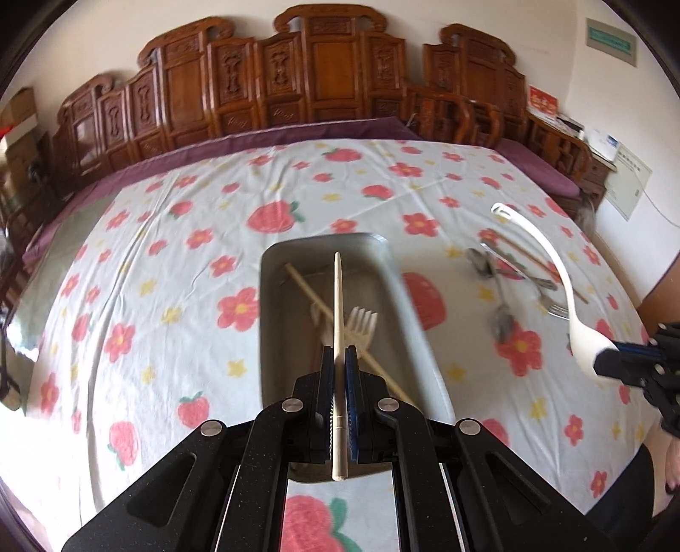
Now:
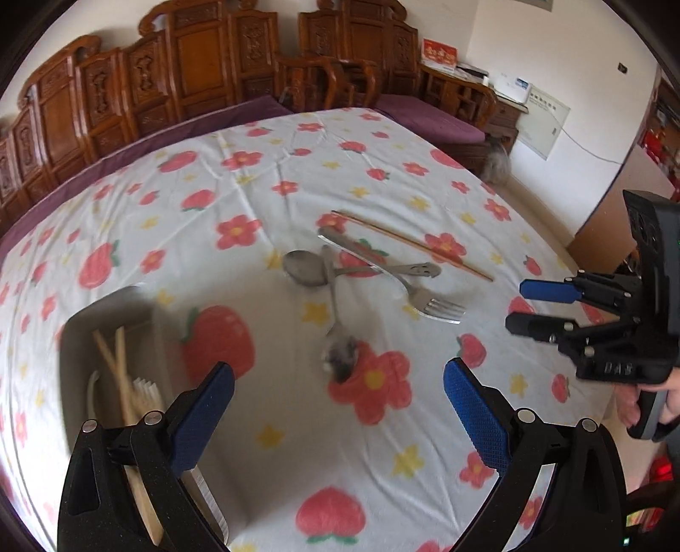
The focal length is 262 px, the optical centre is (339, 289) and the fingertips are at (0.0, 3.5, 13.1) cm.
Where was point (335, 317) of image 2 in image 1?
[501, 300]
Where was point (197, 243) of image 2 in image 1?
[386, 224]
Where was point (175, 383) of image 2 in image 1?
[415, 315]
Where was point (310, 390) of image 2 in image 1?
[484, 344]
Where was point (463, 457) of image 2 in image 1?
[567, 417]
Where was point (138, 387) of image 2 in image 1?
[356, 314]
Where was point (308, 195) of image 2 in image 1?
[468, 212]
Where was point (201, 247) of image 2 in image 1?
[390, 228]
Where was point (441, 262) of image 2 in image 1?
[557, 282]
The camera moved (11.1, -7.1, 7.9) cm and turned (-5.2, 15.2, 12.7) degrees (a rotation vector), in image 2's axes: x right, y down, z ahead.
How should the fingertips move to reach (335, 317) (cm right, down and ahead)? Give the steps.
Same point in image 1: (501, 300)
Lens distortion: too large to triangulate
Depth by eye ≈ 22.9 cm
Right of the camera = (x - centre x) * depth / focal length = (335 - 339) * 22.9 / 262 = -0.3 cm
Down from the camera = (y - centre y) * depth / focal length = (317 - 289) * 22.9 / 262 = 2.4 cm
Offset = (right, down, depth) - fingertips = (-0.3, 2.4, 22.9) - (0.0, 3.5, 13.1) = (-0.3, -1.1, 9.8) cm
Between the fingers? no
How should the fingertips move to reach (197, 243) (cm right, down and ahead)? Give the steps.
Same point in image 1: (386, 224)
Lens distortion: too large to triangulate
Depth by eye ≈ 26.3 cm
Right of the camera ≈ -16.1 cm
Down from the camera ≈ -5.1 cm
Offset = (right, down, depth) - fingertips = (-16.1, -5.1, 26.3) - (0.0, 3.5, 13.1) = (-16.1, -8.6, 13.2) cm
Between the fingers? no
